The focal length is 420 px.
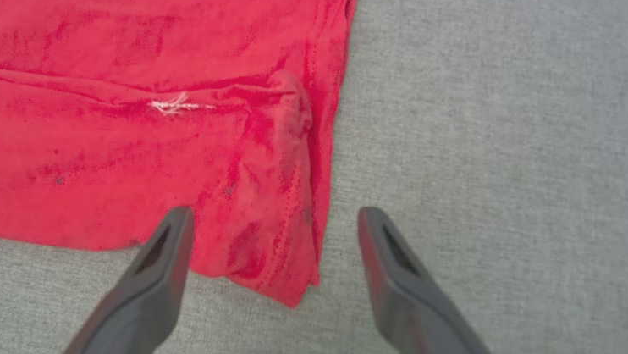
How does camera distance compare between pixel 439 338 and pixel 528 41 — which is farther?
pixel 528 41

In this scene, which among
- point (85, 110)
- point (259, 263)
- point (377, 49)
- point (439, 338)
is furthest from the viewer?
point (377, 49)

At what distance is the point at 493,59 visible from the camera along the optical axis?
20.3cm

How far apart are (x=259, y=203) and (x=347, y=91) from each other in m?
0.07

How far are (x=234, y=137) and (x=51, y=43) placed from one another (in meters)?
0.10

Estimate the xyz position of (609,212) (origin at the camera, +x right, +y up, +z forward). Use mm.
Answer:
(125, -15, 186)

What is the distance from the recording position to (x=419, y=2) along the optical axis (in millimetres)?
210

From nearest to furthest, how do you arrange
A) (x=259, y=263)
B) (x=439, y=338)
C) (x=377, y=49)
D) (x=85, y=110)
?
(x=439, y=338)
(x=259, y=263)
(x=85, y=110)
(x=377, y=49)

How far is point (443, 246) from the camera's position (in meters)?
0.17

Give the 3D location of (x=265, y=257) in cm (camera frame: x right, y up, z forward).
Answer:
(-1.8, -2.9, 14.8)

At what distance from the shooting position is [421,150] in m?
0.18

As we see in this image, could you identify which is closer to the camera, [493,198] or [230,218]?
[230,218]

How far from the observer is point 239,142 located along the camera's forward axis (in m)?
0.16

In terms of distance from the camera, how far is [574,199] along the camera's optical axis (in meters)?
0.19

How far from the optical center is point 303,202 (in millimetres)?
156

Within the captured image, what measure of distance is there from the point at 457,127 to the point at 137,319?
0.16m

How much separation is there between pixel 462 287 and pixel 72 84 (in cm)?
18.4

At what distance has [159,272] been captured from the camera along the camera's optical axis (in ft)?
0.26

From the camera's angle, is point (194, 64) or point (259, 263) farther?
point (194, 64)

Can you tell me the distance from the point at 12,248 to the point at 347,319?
14.1 centimetres

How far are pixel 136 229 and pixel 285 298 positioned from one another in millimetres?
65

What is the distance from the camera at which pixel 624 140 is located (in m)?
0.20

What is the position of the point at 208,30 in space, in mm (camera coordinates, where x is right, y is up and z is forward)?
(-49, 68, 191)
